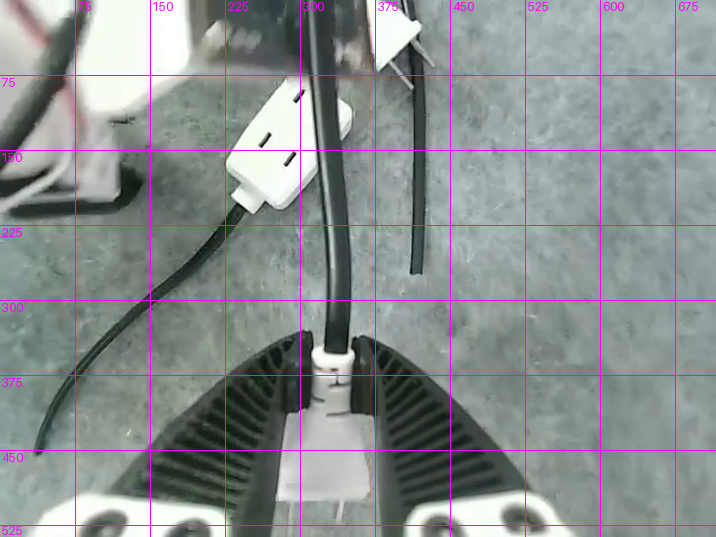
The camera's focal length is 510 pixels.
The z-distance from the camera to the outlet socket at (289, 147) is 19.4 centimeters.
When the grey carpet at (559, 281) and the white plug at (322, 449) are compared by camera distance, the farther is the grey carpet.
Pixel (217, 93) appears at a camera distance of 21.5 centimeters.
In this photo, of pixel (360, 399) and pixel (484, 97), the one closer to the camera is pixel (360, 399).
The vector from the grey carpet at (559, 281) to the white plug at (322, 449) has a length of 15.1 centimeters.
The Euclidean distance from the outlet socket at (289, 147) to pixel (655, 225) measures 16.9 centimeters.
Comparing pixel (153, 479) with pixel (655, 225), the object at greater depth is pixel (655, 225).
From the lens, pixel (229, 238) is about 21.5 centimeters away.
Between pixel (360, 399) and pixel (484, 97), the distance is 16.2 centimeters.
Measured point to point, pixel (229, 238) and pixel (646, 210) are 18.7 centimeters apart.
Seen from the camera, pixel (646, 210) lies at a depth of 23.3 centimeters.
